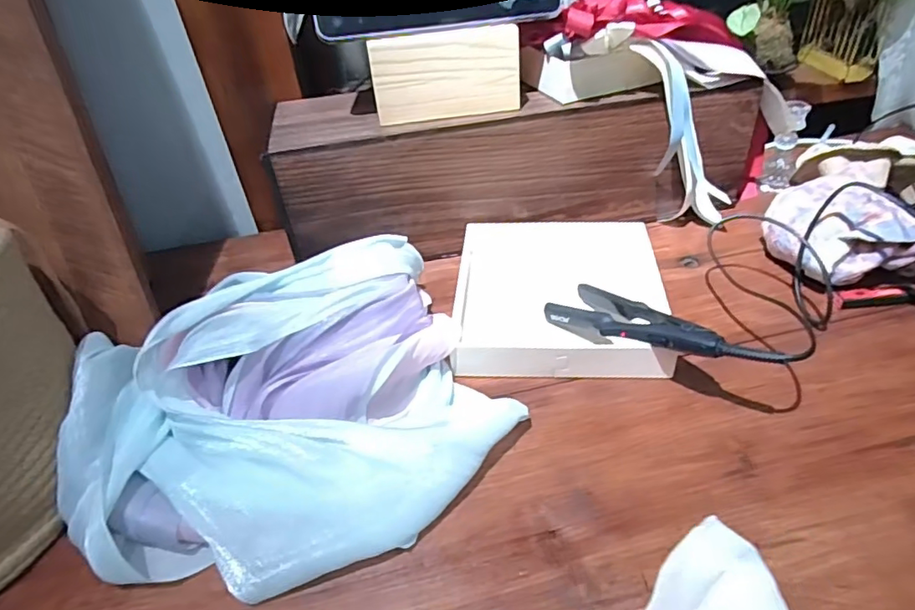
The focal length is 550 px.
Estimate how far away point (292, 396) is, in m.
0.400
